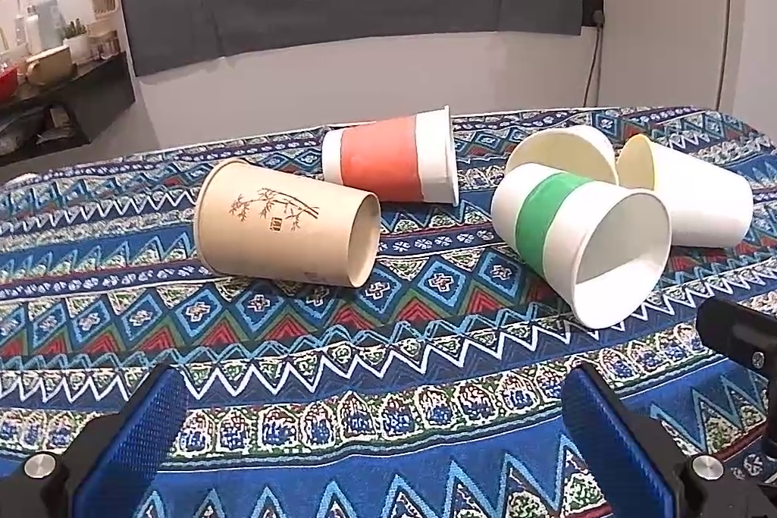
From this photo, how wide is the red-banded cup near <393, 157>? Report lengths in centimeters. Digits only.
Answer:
5.8
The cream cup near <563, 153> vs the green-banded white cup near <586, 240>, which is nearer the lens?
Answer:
green-banded white cup
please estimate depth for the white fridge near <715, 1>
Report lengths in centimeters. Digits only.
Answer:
65.1
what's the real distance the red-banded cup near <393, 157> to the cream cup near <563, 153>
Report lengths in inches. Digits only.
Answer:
4.4
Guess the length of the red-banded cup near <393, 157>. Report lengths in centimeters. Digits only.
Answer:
9.2
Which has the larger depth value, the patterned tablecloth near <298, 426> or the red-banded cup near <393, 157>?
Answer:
red-banded cup
